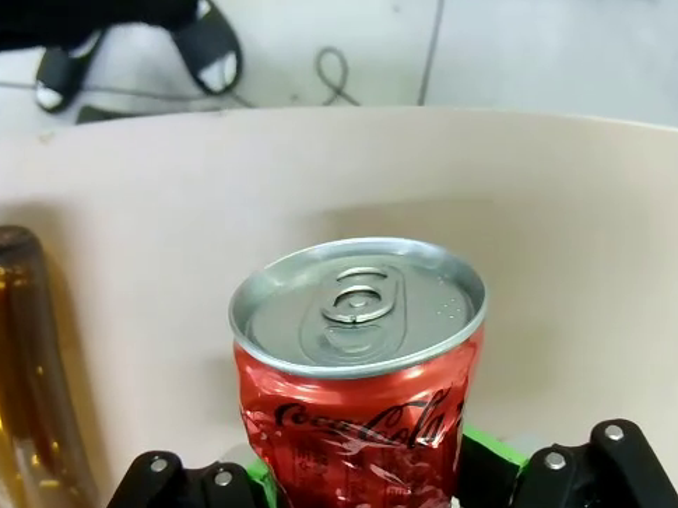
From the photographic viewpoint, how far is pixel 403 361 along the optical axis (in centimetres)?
9.4

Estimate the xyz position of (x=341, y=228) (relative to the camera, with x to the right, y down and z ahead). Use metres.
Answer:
(0.001, -0.008, 0.156)

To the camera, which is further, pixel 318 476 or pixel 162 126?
pixel 162 126

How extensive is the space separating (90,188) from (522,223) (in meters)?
0.139

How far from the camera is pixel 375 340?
0.100m

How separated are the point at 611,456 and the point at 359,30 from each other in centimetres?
94.0

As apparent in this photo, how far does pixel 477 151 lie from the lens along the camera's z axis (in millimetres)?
150

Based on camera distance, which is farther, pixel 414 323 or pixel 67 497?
pixel 67 497

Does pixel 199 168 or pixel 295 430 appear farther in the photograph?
pixel 199 168

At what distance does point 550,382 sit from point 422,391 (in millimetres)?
97

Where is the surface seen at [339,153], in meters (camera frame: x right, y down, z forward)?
(0.000, -0.030, 0.150)

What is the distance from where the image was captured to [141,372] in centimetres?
16.7

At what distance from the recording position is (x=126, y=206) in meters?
0.153

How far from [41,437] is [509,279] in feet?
0.518

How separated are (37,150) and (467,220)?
14.3 cm

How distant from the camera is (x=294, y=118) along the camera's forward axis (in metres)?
0.147

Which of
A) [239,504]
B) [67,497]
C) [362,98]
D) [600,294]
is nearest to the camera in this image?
[239,504]

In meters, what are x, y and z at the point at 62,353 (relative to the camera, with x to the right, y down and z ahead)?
(-0.102, 0.035, 0.166)

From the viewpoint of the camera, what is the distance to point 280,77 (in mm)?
924

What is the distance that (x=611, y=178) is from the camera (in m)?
0.152

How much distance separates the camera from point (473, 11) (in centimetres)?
90.1

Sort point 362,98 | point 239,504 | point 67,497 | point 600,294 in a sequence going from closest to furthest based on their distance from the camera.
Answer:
point 239,504 → point 67,497 → point 600,294 → point 362,98

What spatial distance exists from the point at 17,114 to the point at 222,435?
100.8 cm
